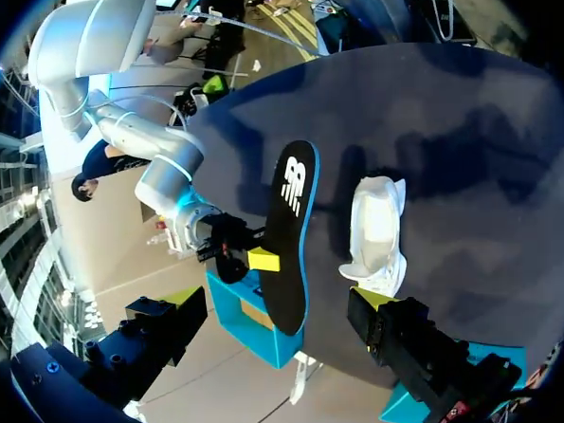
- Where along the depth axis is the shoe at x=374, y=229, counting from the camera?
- 378mm
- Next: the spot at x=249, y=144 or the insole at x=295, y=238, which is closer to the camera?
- The insole at x=295, y=238
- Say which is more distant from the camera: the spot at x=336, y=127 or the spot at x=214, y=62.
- The spot at x=214, y=62
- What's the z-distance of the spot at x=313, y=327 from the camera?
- 591mm
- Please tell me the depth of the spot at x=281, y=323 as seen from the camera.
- 257mm
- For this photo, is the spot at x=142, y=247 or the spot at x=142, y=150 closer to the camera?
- The spot at x=142, y=150
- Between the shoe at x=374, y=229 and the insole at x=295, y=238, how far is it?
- 243mm
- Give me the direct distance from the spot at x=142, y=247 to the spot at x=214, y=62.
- 2349mm
